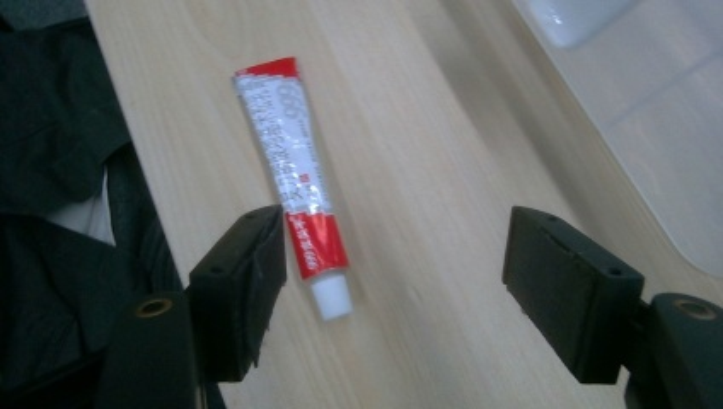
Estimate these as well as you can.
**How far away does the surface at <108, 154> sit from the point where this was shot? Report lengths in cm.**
24.5

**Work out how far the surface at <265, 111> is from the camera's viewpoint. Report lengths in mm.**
174

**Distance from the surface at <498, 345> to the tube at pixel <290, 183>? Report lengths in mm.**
117

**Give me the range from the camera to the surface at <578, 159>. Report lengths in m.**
0.186

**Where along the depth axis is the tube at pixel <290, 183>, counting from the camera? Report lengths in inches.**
6.3

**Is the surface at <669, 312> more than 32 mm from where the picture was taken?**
yep

